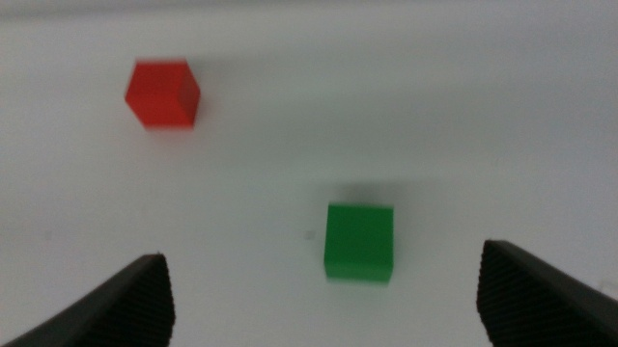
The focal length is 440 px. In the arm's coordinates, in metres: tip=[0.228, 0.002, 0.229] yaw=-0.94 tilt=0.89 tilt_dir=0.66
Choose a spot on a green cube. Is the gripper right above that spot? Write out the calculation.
Green cube: pixel (359, 240)
Spot straight below the gripper: below the picture
Offset right in the picture ≈ 0.023 m
Offset up in the picture ≈ 0.085 m
Picture right, in the arm's axes = (cos(yaw), sin(yaw)) = (cos(-0.94), sin(-0.94)) = (0.590, -0.808)
Picture up, in the arm's axes = (-sin(yaw), cos(yaw)) = (0.808, 0.590)
Move = offset right × picture right + offset up × picture up = 0.023 × (0.590, -0.808) + 0.085 × (0.808, 0.590) = (0.082, 0.032) m
Goal = tip + move = (0.228, 0.002) + (0.082, 0.032) = (0.310, 0.034) m
Length of the move = √(0.082² + 0.032²) = 0.088 m
Lined up (within 0.02 m)? 0.088 ≥ 0.02, so no
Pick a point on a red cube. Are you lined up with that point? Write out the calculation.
Red cube: pixel (162, 93)
Spot straight below the gripper: below the picture
Offset right in the picture ≈ -0.144 m
Offset up in the picture ≈ 0.227 m
Picture right, in the arm's axes = (cos(yaw), sin(yaw)) = (cos(-0.94), sin(-0.94)) = (0.590, -0.808)
Picture up, in the arm's axes = (-sin(yaw), cos(yaw)) = (0.808, 0.590)
Move = offset right × picture right + offset up × picture up = -0.144 × (0.590, -0.808) + 0.227 × (0.808, 0.590) = (0.098, 0.250) m
Goal = tip + move = (0.228, 0.002) + (0.098, 0.250) = (0.326, 0.252) m
Length of the move = √(0.098² + 0.250²) = 0.269 m
Lined up (within 0.02 m)? 0.269 ≥ 0.02, so no
